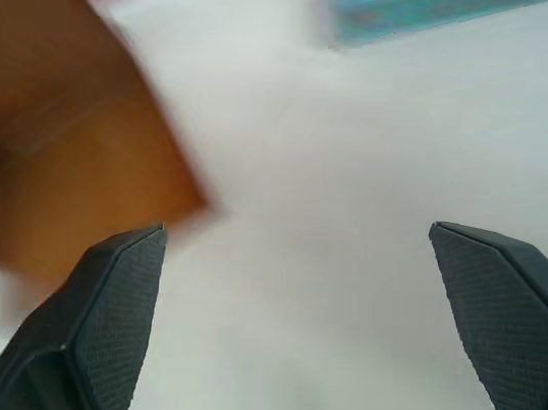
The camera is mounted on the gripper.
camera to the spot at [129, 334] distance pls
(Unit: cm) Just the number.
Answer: 7.6
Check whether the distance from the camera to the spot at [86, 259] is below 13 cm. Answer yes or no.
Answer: yes
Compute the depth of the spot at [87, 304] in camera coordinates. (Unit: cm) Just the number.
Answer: 6.2
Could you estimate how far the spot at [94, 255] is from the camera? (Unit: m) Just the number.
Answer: 0.074
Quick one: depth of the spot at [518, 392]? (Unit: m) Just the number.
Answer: 0.070
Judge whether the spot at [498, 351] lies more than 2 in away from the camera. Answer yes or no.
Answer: yes
